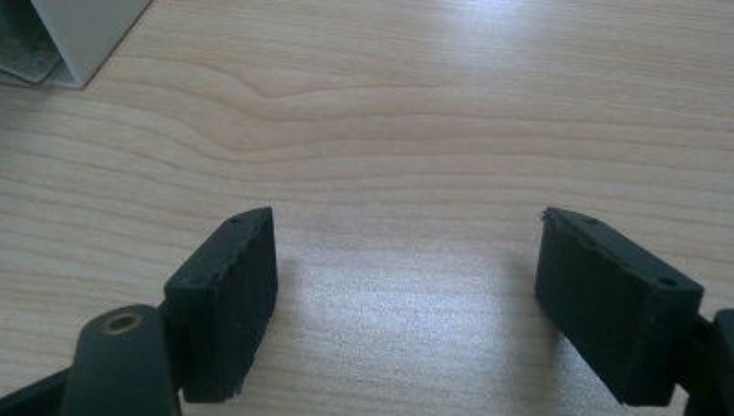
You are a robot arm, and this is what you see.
- depth at pixel [653, 23]: 16.0 centimetres
- less depth (pixel [365, 45] vs pixel [46, 265]): Pixel [46, 265]
- lens-to-pixel [287, 142] distance: 13.4 centimetres
- spatial distance pixel [385, 243] to pixel [287, 142]: 4.9 centimetres
- camera-to-pixel [385, 243] distance: 11.5 centimetres
